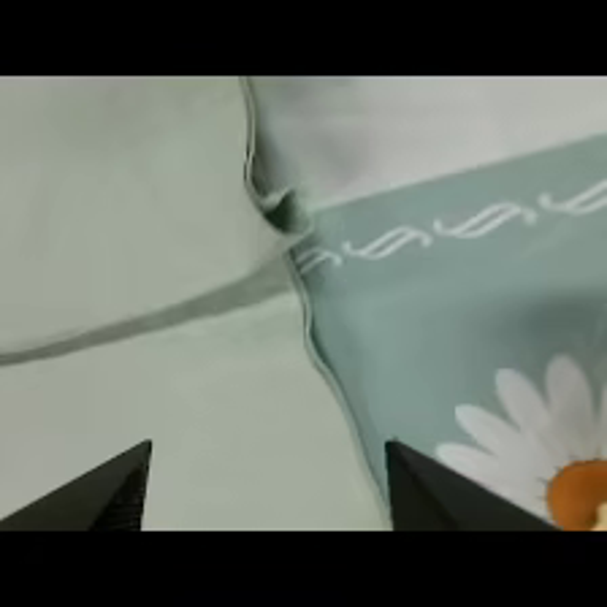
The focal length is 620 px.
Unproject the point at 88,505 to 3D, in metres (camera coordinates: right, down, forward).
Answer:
(-0.041, 0.039, 0.144)

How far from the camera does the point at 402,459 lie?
7.02 inches

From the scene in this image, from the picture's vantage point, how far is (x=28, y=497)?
411 millimetres

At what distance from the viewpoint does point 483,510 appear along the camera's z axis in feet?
0.47

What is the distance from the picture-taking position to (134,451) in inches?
7.20

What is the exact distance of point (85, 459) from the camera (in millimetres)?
376

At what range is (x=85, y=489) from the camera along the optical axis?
15.3 centimetres

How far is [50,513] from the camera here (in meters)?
0.14

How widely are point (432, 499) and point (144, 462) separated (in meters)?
0.08

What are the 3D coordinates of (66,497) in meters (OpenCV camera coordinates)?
(-0.047, 0.038, 0.148)

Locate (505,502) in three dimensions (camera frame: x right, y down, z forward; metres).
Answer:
(0.057, 0.039, 0.147)

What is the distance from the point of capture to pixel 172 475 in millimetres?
350

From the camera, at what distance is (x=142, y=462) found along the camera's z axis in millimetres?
180
